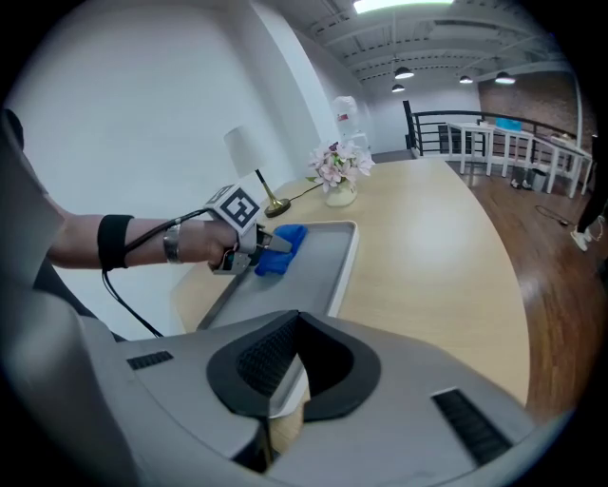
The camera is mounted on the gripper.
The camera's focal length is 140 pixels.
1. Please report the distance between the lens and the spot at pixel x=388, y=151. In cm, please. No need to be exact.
Approx. 366 centimeters.
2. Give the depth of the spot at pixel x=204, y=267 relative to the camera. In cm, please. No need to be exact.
Approx. 54 centimeters.
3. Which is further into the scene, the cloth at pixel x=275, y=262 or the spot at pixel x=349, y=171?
The spot at pixel x=349, y=171.
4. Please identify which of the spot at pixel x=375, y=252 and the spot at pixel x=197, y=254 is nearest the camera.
The spot at pixel x=197, y=254.
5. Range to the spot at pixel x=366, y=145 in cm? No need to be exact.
Approx. 138 centimeters.
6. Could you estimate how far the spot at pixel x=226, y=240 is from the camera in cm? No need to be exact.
Approx. 23 centimeters.
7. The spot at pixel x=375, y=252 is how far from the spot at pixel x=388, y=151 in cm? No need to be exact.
Approx. 513 centimeters.
